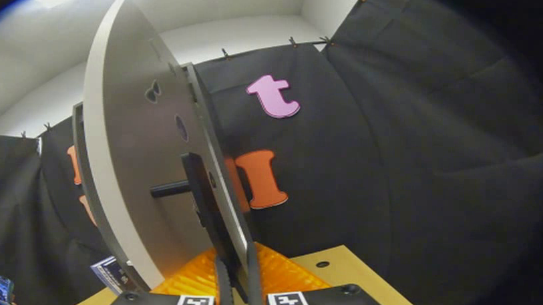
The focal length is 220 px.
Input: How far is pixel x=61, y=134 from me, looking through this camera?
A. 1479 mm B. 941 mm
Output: B.
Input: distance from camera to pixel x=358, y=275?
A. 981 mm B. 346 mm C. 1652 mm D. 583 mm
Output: D.
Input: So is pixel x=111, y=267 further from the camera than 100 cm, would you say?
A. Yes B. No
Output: B.
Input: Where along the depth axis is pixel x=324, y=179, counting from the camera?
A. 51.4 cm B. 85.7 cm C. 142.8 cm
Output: B.
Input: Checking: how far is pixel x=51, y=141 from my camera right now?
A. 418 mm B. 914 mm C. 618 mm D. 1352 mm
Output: B.
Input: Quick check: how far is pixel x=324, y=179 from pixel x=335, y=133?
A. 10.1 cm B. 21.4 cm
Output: B.
